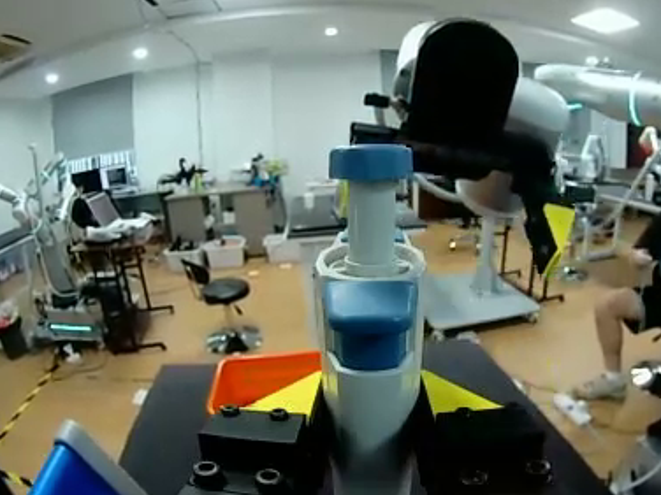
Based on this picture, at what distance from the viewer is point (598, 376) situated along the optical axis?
1.537m

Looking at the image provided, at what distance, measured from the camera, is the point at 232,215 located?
3.850 metres

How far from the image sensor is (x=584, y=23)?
2836 millimetres

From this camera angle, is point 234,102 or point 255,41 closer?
point 255,41

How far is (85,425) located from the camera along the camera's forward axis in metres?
1.441

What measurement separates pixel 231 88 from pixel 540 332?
459.4cm

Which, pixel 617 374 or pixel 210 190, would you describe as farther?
pixel 210 190

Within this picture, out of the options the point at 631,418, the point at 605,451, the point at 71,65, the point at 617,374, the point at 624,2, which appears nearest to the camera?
the point at 605,451

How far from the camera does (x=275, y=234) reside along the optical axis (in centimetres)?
398.9

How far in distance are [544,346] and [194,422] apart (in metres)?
2.050

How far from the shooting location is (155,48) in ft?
12.066

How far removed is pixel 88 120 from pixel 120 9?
2.850m

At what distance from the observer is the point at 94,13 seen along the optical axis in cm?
237.8

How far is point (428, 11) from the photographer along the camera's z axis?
326.1cm

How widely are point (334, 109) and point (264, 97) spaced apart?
0.995 m

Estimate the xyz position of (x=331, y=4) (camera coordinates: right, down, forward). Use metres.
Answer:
(-0.047, -2.425, 3.164)

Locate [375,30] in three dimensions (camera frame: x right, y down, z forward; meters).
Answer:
(0.482, -2.575, 3.876)

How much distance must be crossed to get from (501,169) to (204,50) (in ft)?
16.128

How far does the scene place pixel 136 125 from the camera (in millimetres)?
4808

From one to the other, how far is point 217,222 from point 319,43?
8.609 ft

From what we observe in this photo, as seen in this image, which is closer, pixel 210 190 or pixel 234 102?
pixel 210 190

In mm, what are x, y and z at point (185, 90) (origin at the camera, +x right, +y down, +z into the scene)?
(-2141, -2231, 4771)

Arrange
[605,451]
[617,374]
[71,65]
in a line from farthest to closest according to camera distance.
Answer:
[71,65], [617,374], [605,451]
